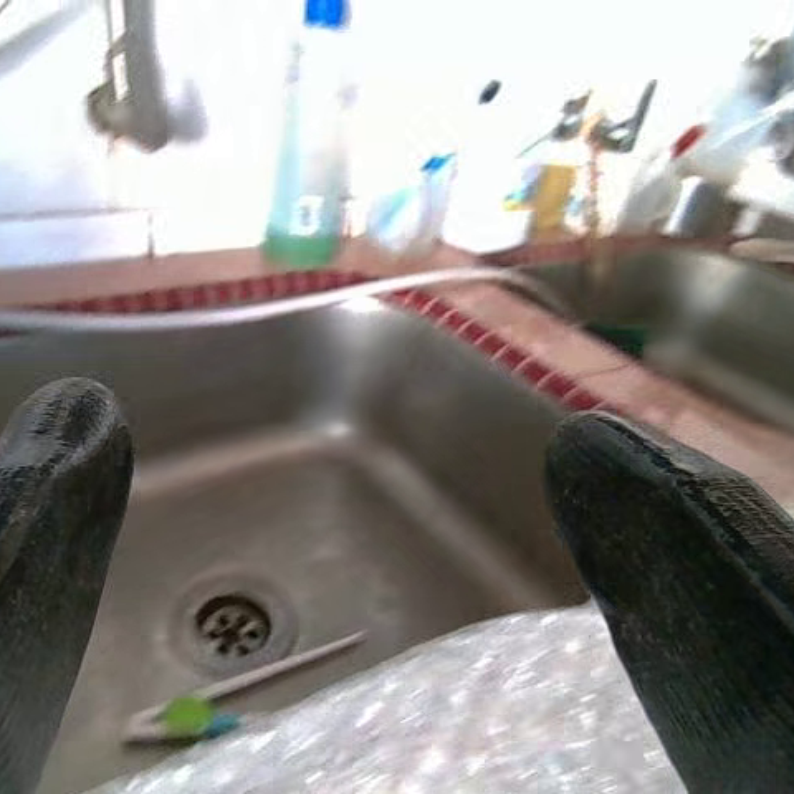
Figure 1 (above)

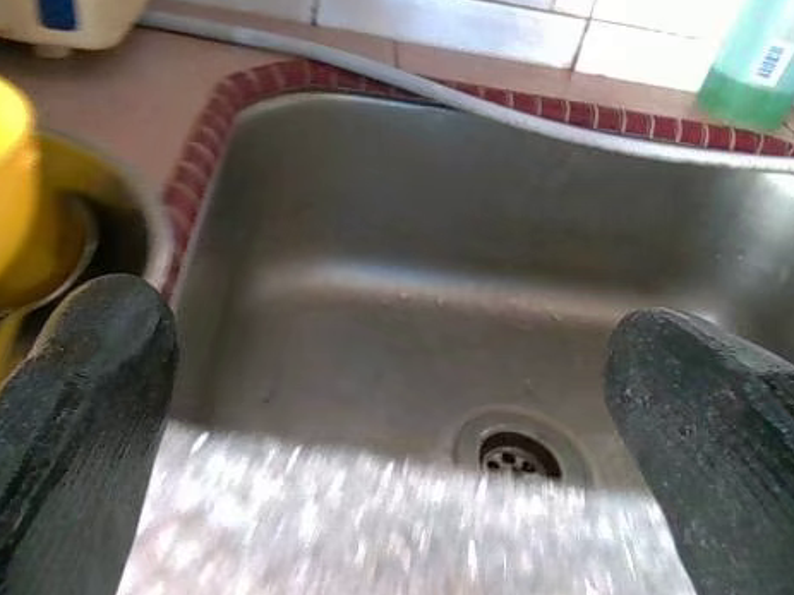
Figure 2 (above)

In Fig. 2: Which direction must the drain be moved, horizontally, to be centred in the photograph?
left
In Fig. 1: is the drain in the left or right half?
left
